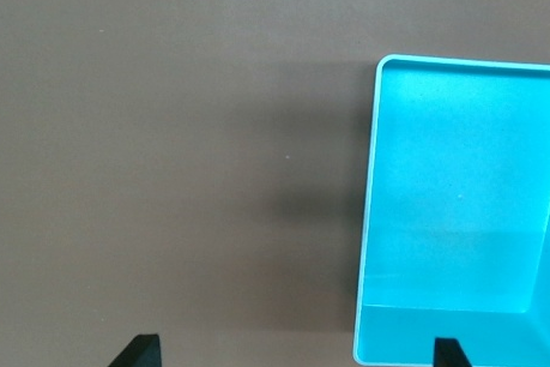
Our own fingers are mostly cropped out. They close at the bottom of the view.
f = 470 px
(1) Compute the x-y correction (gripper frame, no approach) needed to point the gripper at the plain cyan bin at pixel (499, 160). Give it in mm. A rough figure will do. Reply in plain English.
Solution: The alignment correction needed for the plain cyan bin at pixel (499, 160) in the gripper's own frame is 205 mm to the right and 40 mm up.
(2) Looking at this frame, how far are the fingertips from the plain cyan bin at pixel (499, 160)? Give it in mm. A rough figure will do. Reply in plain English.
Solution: Around 426 mm to the plain cyan bin at pixel (499, 160).
